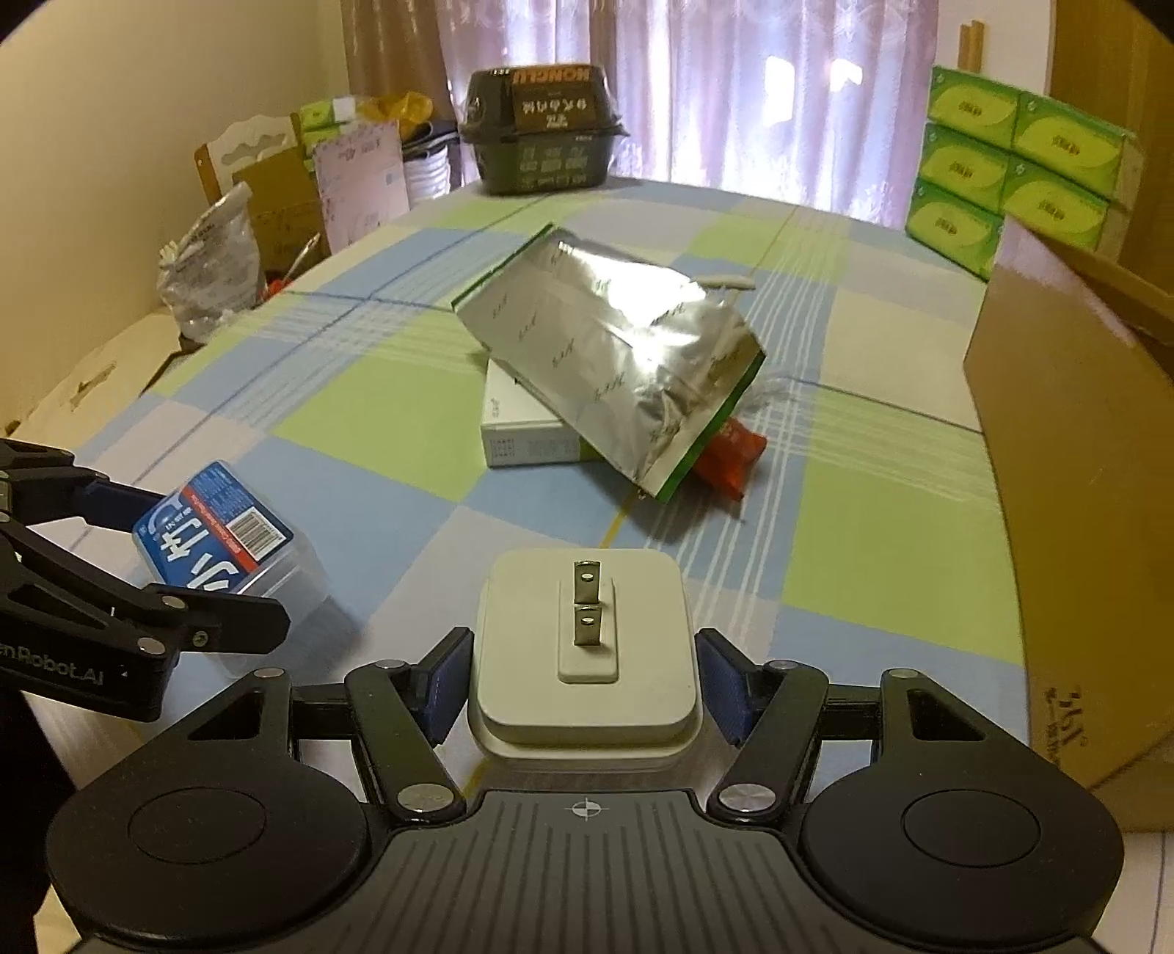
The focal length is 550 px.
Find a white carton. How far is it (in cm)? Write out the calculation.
Position in the image: (522, 430)
Endpoints: (489, 466), (544, 405)
Apparent size = √((544 − 489)² + (466 − 405)²) = 82 px
Physical size ≈ 4.0 cm
Distance = focal length × physical size ÷ apparent size = 550 × 4.0 ÷ 82 = 26.8 cm
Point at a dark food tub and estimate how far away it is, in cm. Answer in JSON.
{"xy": [540, 133], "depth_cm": 55.0}
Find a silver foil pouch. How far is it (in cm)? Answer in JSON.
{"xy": [610, 360], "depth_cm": 22.2}
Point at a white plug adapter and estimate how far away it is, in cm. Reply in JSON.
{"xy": [584, 646], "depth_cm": 12.3}
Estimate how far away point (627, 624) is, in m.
0.129
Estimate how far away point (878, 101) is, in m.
0.979
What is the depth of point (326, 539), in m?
0.236
